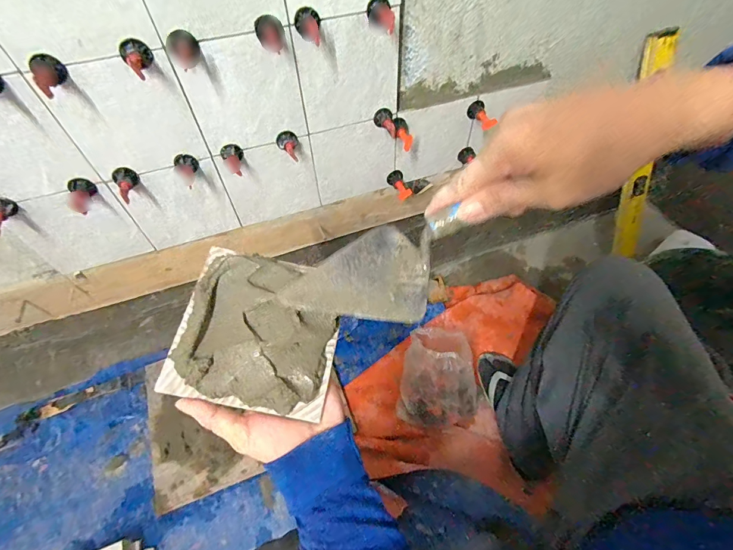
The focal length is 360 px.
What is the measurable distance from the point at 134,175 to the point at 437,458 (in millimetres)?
768

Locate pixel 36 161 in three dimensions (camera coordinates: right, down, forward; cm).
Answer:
(-42.9, -14.8, 47.2)

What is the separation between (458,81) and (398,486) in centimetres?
76.2

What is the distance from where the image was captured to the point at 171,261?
671mm

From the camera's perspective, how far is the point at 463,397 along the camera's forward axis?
0.758 meters

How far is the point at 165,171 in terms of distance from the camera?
0.544 meters

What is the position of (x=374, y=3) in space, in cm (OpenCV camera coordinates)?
(1.0, -34.9, 46.7)

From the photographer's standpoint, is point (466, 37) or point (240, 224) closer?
point (466, 37)

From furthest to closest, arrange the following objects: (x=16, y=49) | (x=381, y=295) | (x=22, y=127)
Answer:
(x=22, y=127) > (x=16, y=49) > (x=381, y=295)

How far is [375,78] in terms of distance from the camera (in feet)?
1.779

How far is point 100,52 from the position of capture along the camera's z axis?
41.0cm

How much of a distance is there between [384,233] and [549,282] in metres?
0.856

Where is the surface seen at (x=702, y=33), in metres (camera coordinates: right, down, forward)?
(0.626, -0.449, 0.676)

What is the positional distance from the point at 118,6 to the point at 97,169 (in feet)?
0.696

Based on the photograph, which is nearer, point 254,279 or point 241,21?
point 254,279

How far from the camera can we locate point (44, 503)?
75.5 centimetres

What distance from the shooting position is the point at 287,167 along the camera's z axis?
1.985ft

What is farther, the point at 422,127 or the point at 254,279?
the point at 422,127

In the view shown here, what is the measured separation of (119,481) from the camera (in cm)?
78.1

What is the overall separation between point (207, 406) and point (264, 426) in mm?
54

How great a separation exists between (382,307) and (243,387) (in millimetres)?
141

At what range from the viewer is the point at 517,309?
0.931 meters

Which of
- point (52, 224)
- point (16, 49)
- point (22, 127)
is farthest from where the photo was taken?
point (52, 224)
